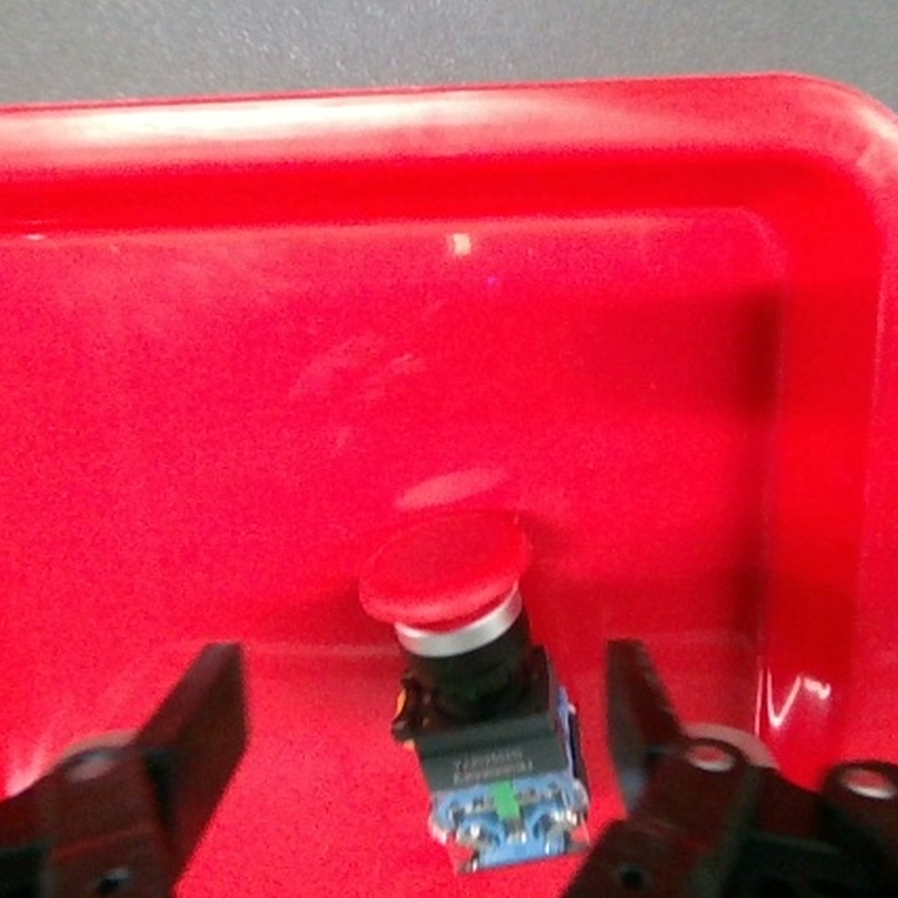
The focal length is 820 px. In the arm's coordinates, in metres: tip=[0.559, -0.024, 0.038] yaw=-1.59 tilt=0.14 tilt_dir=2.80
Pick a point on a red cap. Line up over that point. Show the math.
Red cap: pixel (444, 566)
Going straight down, the gripper lands at: (430, 685)
Error right in the picture ≈ 0.003 m
Error up in the picture ≈ 0.023 m
Picture right, in the arm's axes = (cos(yaw), sin(yaw)) = (cos(-1.59), sin(-1.59)) = (-0.019, -1.000)
Picture up, in the arm's axes = (-sin(yaw), cos(yaw)) = (1.000, -0.019)
Move = error right × picture right + error up × picture up = 0.003 × (-0.019, -1.000) + 0.023 × (1.000, -0.019) = (0.023, -0.003) m
Goal = tip + move = (0.559, -0.024) + (0.023, -0.003) = (0.582, -0.027) m
Length of the move = √(0.023² + (-0.003)²) = 0.023 m
Lined up to begin with (within 0.02 m)? 0.023 ≥ 0.02, so no
